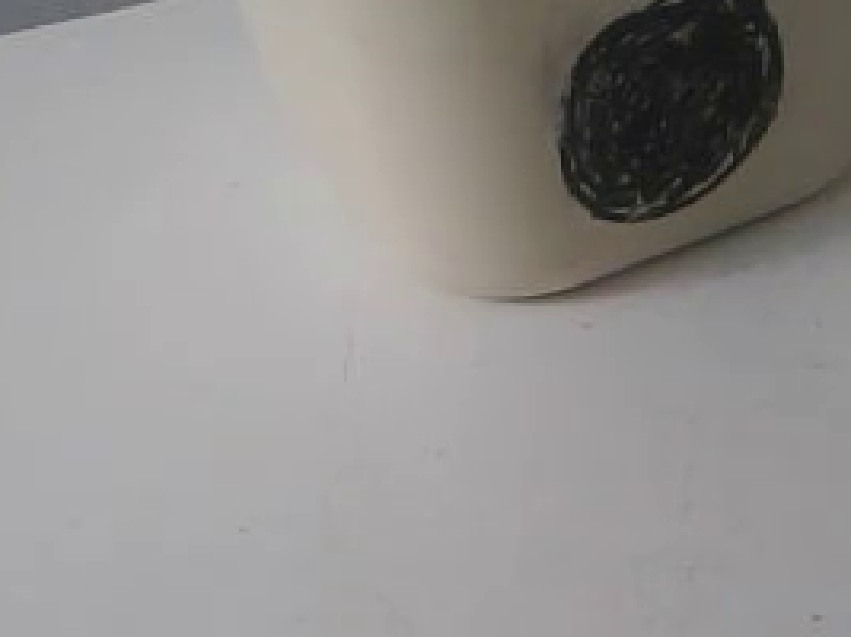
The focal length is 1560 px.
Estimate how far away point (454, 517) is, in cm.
39.8
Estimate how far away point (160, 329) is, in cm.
49.3
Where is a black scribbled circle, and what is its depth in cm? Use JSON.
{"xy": [670, 103], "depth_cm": 43.2}
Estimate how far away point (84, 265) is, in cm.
53.2
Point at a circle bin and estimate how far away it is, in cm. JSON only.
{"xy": [552, 87], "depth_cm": 41.4}
